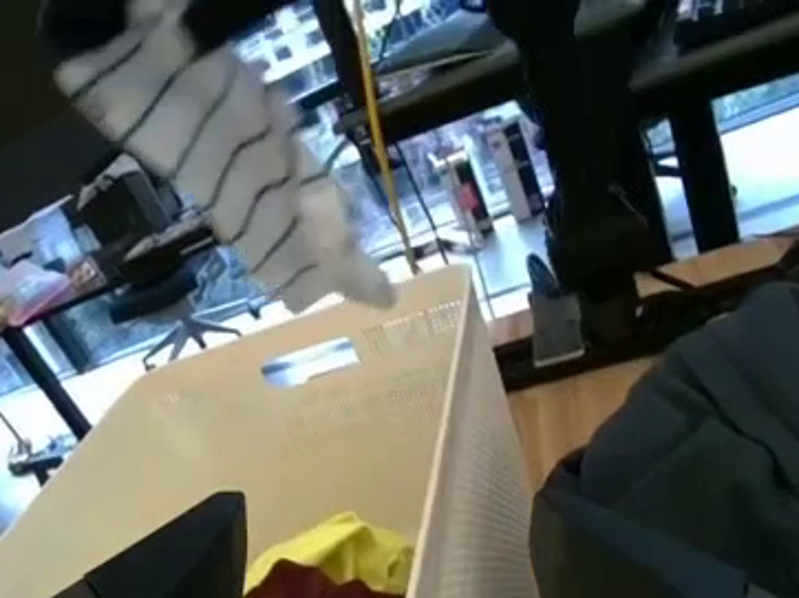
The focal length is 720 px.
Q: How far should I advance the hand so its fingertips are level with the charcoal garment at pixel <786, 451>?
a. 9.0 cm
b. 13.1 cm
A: b
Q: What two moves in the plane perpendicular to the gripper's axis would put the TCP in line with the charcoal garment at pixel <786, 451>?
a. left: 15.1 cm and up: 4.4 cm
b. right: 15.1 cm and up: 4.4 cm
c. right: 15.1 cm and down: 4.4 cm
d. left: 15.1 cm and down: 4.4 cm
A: c
